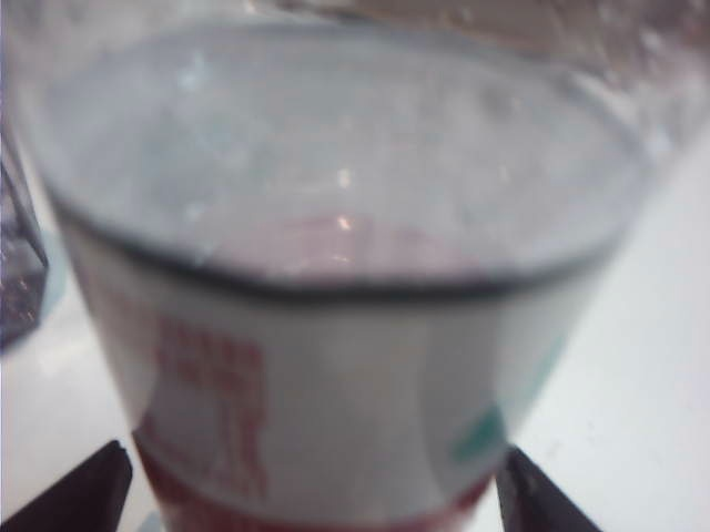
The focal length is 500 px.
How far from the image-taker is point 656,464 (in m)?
0.164

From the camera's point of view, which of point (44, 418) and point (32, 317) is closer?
point (44, 418)

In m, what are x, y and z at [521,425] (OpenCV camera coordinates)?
(0.054, 0.054, 0.171)

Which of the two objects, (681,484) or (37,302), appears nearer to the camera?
(681,484)

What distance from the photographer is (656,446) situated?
0.169m

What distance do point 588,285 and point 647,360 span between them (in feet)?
0.145

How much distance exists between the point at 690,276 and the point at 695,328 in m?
0.039

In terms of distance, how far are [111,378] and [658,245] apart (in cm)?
25.9

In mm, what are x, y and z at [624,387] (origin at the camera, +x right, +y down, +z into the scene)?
(97, 45, 187)

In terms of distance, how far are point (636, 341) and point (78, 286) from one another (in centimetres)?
22.6

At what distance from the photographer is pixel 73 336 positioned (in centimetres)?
18.3

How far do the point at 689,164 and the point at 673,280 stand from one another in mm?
146

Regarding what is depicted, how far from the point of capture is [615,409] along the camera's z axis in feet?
0.588

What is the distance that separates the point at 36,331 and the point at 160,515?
0.290ft

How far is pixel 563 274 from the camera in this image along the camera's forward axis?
0.237m

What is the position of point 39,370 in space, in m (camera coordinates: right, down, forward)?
(-0.108, 0.036, 0.170)

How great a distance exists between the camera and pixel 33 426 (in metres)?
0.155

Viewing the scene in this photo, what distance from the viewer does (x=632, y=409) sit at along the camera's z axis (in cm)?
18.0

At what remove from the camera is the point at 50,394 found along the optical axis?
0.164 meters

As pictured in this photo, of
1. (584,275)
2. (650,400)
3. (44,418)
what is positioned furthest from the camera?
(584,275)

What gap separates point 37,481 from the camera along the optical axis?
141 millimetres

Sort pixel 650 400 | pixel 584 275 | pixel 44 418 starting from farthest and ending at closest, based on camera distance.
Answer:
pixel 584 275 > pixel 650 400 > pixel 44 418
